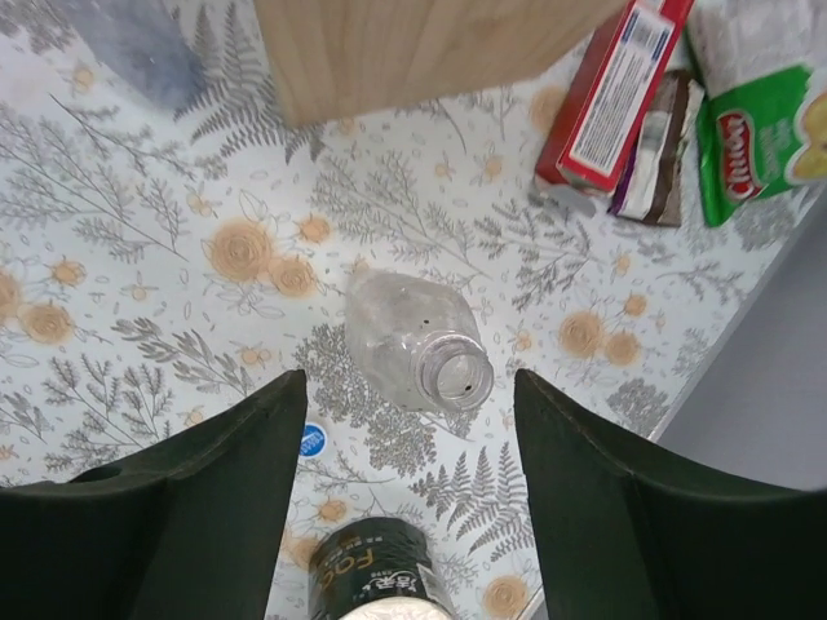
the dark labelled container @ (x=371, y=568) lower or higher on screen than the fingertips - Lower.
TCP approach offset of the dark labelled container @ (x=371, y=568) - 0.7 cm.
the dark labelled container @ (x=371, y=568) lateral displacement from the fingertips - Left: 2.7 cm.
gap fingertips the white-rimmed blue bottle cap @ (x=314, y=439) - 25.2 cm.
